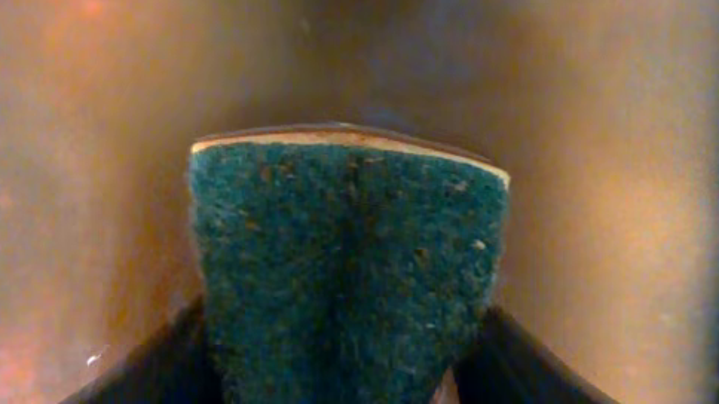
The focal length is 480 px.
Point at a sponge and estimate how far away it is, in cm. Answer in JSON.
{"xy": [348, 213], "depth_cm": 7.0}
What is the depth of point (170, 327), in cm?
7.2
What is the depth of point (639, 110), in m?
0.106
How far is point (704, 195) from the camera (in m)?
0.105
